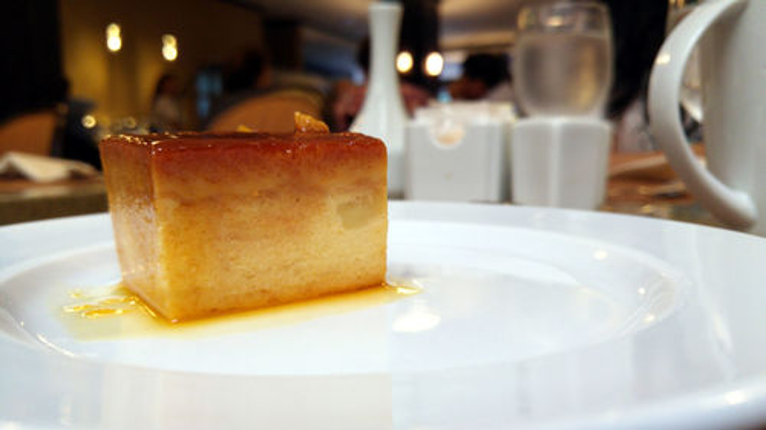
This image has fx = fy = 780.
So how far away from us is the spot at pixel (265, 153) in this picture?
0.203 metres
How distant is the spot at pixel (474, 228) from the cake slice at (247, 216)?
0.077 metres
I want to know how far the cake slice at (247, 216) is from the camera.
0.203 metres
Distance of the spot at pixel (287, 276) from the lens?
0.208 metres
If I'm looking through this camera, how far away is the spot at pixel (212, 241)?
0.200 metres
I need the actual distance from the spot at pixel (265, 153) to the spot at pixel (212, 241), not the on-screen one.
0.027 metres
What's the range from the camera to the spot at pixel (474, 228)?
0.245 metres
